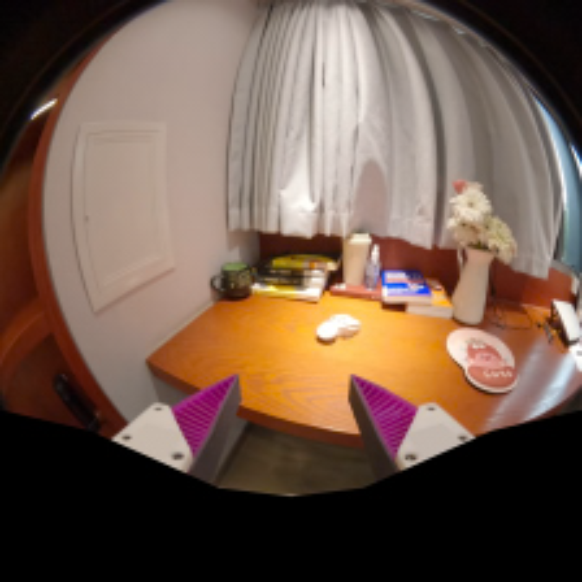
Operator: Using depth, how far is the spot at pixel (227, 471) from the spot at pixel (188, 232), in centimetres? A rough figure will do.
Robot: 103 cm.
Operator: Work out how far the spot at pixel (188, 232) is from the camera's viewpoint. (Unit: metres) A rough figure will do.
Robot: 0.52 m.
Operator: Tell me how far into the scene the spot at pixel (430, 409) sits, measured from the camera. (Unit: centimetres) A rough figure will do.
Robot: 9 cm.
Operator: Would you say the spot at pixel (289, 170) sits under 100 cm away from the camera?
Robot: Yes.
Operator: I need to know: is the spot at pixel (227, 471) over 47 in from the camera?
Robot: No.
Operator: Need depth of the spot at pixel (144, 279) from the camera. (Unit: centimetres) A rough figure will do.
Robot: 40 cm.
